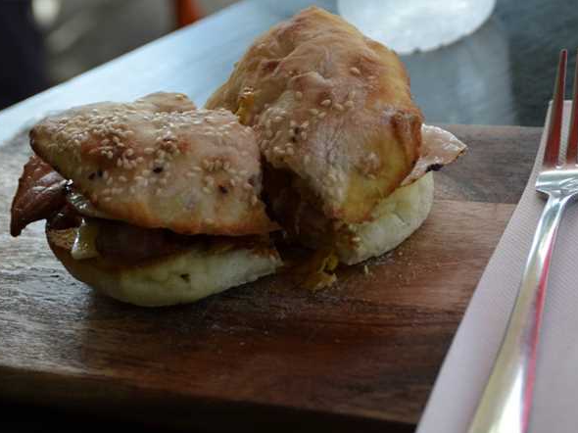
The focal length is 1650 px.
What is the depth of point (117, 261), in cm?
59.5
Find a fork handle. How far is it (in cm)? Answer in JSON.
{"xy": [515, 358], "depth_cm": 51.6}
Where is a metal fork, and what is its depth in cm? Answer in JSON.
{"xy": [527, 310], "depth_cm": 53.8}
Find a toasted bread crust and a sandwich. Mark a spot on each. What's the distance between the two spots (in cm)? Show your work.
Toasted bread crust: at (159, 164), depth ≈ 58.7 cm
Sandwich: at (337, 137), depth ≈ 58.9 cm
Offset in the image plane ≈ 6.4 cm
Depth offset = 58.9 - 58.7 = 0.2 cm
Total distance = sqrt(offset in the image plane^2 + depth offset^2) = sqrt(6.4^2 + 0.2^2) = 6.4 cm
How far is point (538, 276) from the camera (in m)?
0.554
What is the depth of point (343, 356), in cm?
56.5
